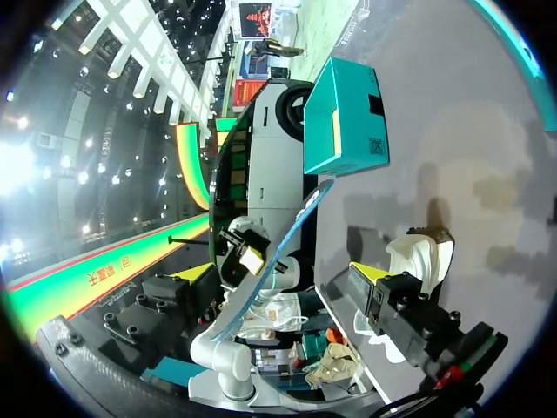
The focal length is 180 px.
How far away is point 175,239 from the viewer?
6084 mm

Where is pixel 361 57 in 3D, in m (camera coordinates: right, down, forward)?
(0.264, -0.480, 0.436)

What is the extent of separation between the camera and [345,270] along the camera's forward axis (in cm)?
63.8

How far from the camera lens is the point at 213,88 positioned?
6.40 m

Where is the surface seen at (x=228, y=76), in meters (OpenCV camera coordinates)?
(-2.289, -5.255, 6.279)

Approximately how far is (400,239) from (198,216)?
727.3 cm

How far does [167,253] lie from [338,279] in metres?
7.08

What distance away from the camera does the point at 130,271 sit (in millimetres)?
4142

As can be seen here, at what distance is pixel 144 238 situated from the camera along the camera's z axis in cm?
492.0

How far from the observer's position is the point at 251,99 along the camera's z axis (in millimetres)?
2646

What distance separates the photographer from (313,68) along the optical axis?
10.804 feet

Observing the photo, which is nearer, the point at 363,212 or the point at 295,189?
the point at 363,212

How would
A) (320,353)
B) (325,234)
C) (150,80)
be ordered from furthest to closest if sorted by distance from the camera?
(150,80) → (320,353) → (325,234)

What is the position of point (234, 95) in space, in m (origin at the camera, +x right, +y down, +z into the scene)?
(-1.899, -4.156, 6.277)

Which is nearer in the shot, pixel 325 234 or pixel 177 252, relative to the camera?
pixel 325 234

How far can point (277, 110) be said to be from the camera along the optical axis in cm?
263.4

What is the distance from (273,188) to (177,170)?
17.591 ft

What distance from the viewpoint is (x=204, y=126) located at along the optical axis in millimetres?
6486

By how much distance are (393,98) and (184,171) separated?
22.966 feet

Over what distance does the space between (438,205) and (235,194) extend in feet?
8.88

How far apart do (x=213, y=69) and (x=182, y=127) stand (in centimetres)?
313.1

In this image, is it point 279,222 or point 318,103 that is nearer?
point 318,103

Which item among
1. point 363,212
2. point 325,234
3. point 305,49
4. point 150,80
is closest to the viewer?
point 363,212
